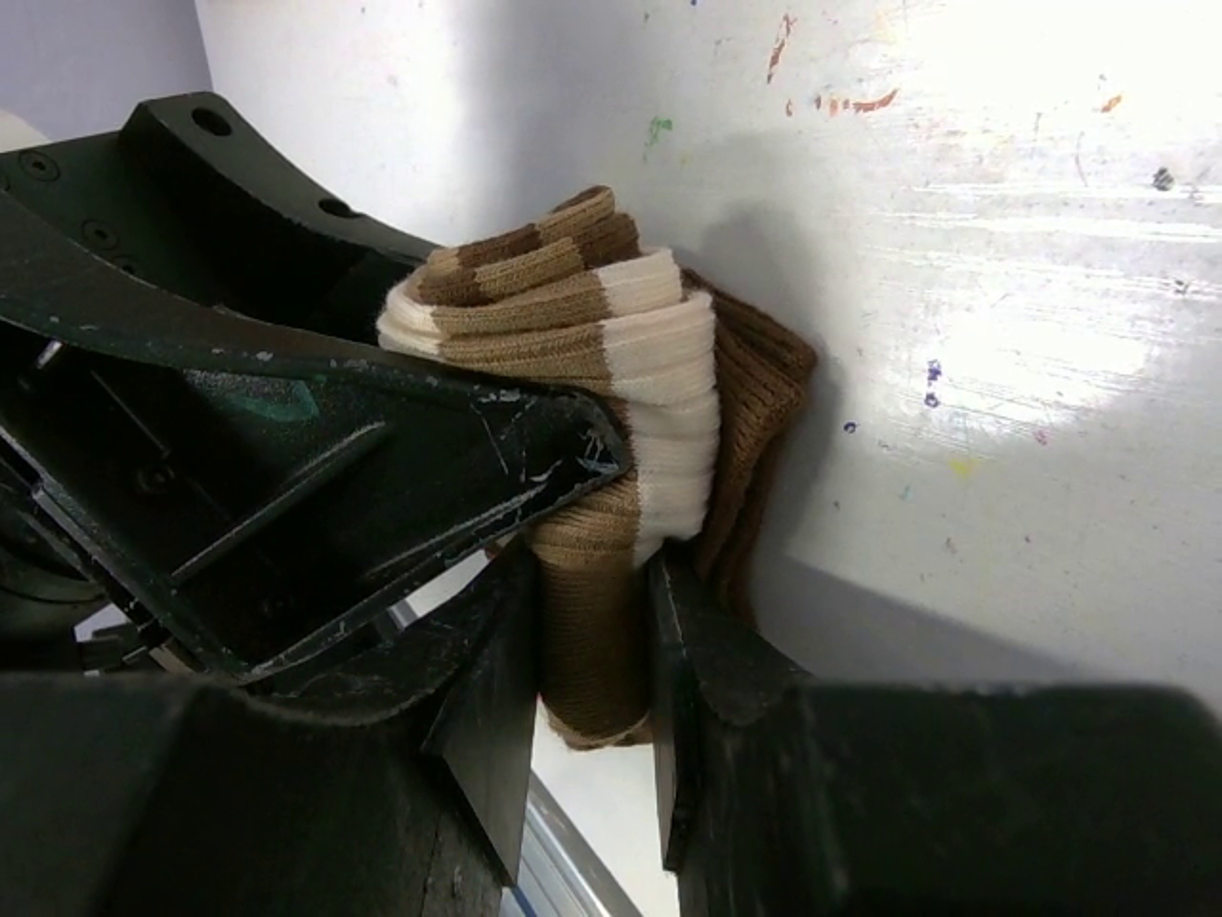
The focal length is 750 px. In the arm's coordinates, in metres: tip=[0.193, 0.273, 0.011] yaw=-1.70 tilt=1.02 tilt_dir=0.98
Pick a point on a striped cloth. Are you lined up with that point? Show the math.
Striped cloth: pixel (558, 300)
Going straight down, the gripper lands at: (643, 531)
Offset right in the picture ≈ 0.013 m (measured in the arm's xy plane; from this camera angle, the point appears left of the landing spot)
Offset up in the picture ≈ 0.055 m
Picture right, in the arm's axes = (cos(yaw), sin(yaw)) = (cos(-1.70), sin(-1.70)) = (-0.129, -0.992)
Picture up, in the arm's axes = (-sin(yaw), cos(yaw)) = (0.992, -0.129)
Move = offset right × picture right + offset up × picture up = 0.013 × (-0.129, -0.992) + 0.055 × (0.992, -0.129) = (0.053, -0.020) m
Target = tip + move = (0.193, 0.273) + (0.053, -0.020) = (0.246, 0.253) m
Length of the move = √(0.053² + (-0.020)²) = 0.057 m
Lined up (within 0.02 m)? 0.057 ≥ 0.02, so no
